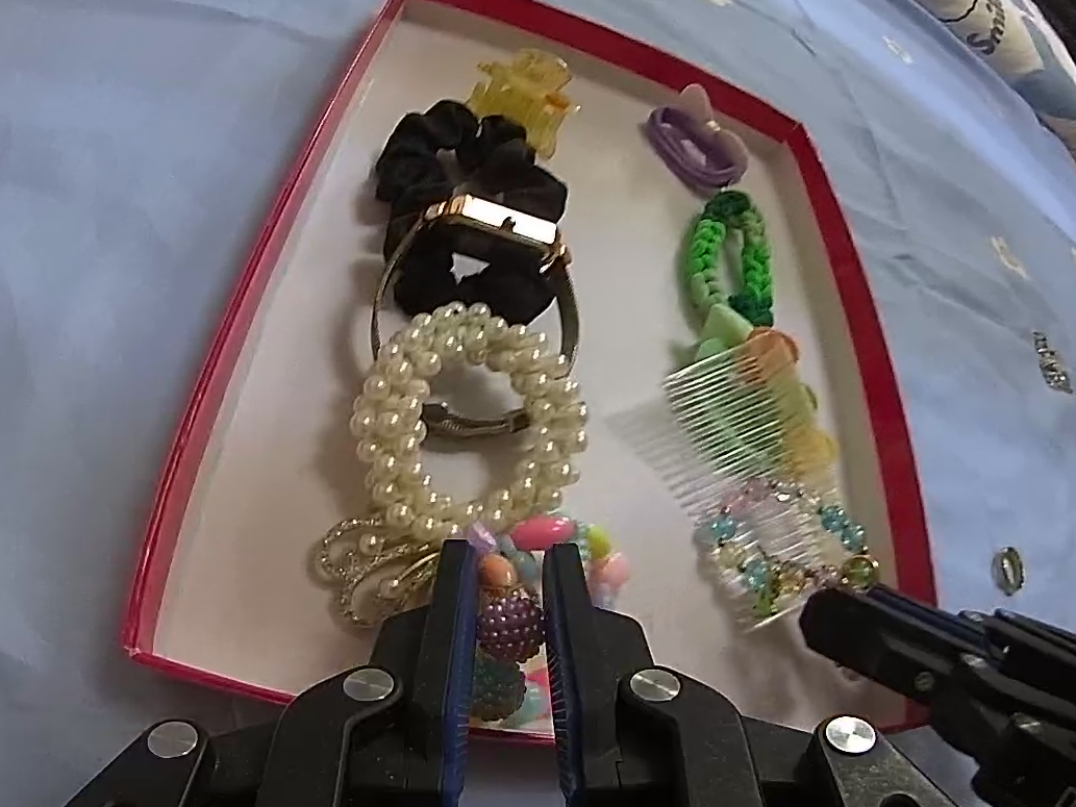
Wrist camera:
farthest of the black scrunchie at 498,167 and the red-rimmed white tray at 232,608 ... black scrunchie
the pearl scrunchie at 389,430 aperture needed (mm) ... 55
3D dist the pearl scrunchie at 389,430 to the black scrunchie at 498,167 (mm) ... 103
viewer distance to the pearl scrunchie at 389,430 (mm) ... 139
